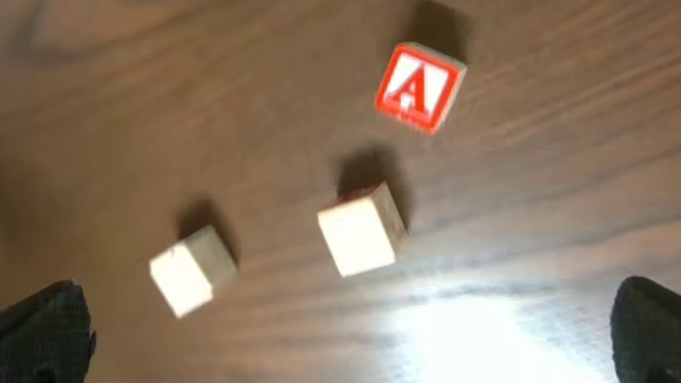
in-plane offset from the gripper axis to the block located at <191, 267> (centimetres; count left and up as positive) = +8.2, -11.7
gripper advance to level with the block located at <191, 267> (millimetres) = 156
